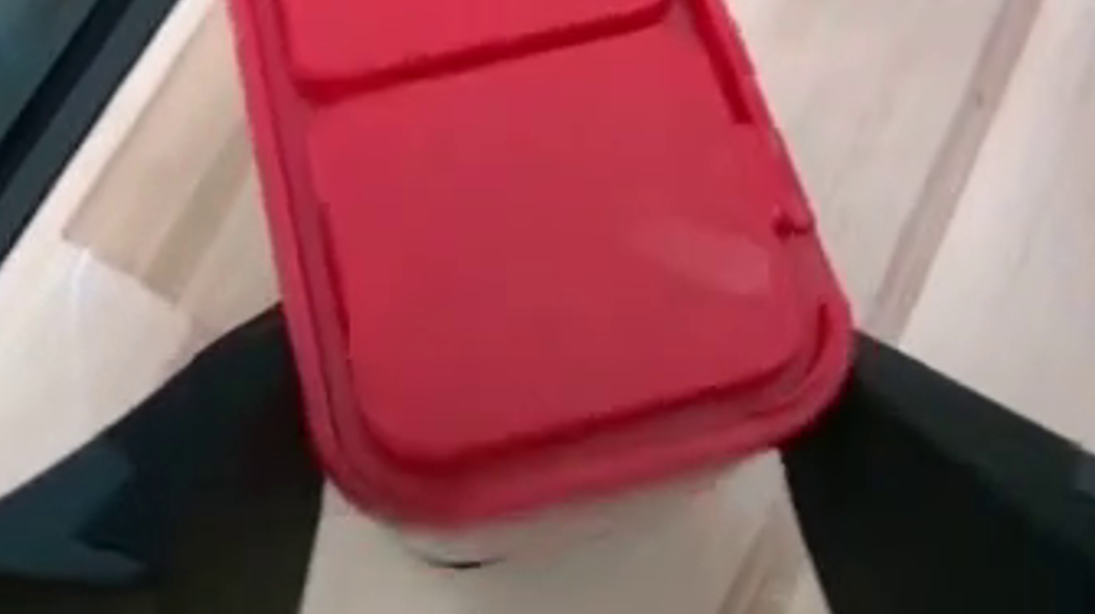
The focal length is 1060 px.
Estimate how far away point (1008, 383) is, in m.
0.16
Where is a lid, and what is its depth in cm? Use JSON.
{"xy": [573, 331], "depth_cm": 8.3}
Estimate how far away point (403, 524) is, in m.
0.08
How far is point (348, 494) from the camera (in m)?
0.08
